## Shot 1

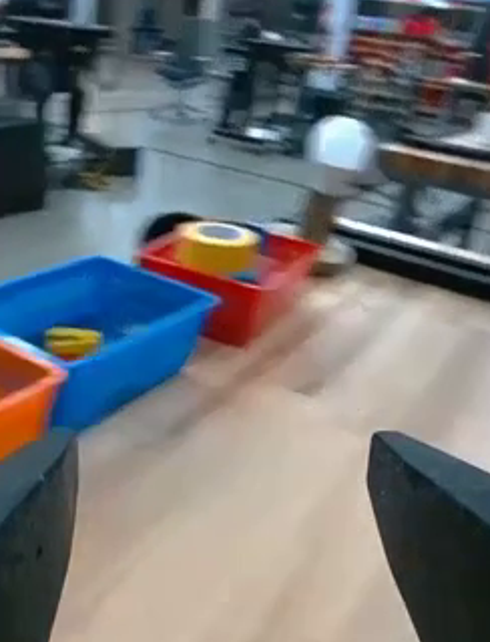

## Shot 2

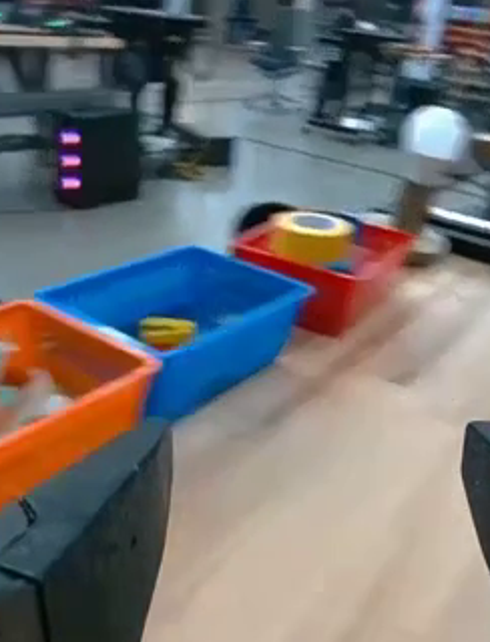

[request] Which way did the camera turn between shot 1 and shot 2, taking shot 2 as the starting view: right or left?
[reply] Right
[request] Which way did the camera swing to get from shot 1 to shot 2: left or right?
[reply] Left
